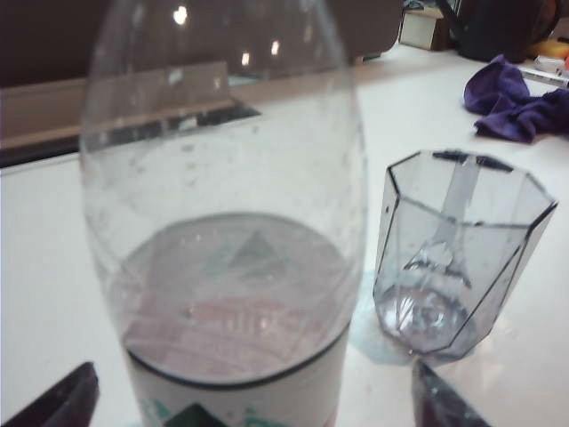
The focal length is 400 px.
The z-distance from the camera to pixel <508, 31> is 85 cm.
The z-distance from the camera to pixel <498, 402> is 22 cm.
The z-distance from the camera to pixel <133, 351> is 8 cm.
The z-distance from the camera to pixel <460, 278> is 20 cm.
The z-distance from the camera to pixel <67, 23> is 49 cm.
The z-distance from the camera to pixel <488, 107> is 59 cm.
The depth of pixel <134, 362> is 9 cm.
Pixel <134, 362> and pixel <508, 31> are 100 cm apart.
